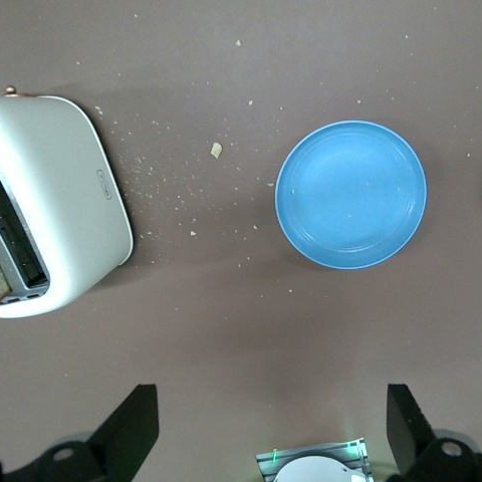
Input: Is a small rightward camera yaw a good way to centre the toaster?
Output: no
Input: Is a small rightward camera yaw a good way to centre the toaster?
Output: no
